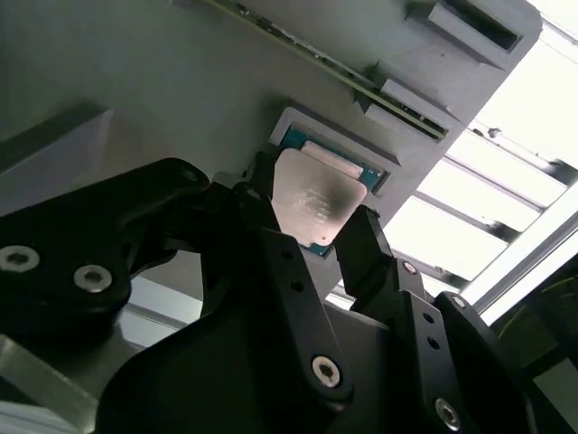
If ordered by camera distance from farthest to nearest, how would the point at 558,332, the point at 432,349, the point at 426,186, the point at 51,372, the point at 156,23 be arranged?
the point at 558,332, the point at 426,186, the point at 156,23, the point at 432,349, the point at 51,372

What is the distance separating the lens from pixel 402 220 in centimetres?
19.0

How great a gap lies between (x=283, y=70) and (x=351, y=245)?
78mm

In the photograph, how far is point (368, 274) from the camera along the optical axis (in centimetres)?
12.9

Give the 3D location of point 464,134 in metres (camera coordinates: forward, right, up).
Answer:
(0.166, 0.083, 0.038)

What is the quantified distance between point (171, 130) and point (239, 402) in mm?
134

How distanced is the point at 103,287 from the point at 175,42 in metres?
0.117

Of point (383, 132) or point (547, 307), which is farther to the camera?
point (547, 307)

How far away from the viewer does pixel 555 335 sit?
1.157 m

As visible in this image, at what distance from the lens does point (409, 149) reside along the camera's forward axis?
0.162 m

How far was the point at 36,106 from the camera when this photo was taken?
161 mm

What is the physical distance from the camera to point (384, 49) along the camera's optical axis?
0.141m

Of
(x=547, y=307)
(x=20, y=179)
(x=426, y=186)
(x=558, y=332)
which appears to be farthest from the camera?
(x=547, y=307)

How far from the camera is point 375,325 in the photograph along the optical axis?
0.090m

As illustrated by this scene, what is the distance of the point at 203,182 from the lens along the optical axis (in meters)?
0.109

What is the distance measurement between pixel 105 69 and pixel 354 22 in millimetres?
105

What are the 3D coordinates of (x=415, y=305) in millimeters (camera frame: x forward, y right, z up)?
(95, 34, -24)

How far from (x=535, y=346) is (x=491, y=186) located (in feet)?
5.476

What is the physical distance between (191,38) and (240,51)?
2.0 cm

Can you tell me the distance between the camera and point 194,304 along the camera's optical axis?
9.09 inches

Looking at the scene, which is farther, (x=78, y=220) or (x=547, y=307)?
(x=547, y=307)

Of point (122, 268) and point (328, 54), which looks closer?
point (122, 268)

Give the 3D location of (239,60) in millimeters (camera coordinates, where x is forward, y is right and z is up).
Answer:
(147, -20, 64)
